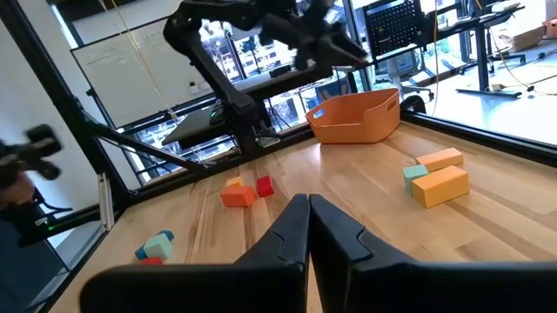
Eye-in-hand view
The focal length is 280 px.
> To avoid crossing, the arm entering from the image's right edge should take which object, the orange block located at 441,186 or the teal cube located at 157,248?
the orange block
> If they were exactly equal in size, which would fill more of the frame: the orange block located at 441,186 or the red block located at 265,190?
the orange block
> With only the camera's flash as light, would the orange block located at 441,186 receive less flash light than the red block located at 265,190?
no
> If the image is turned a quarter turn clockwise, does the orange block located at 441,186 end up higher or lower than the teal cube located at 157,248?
lower
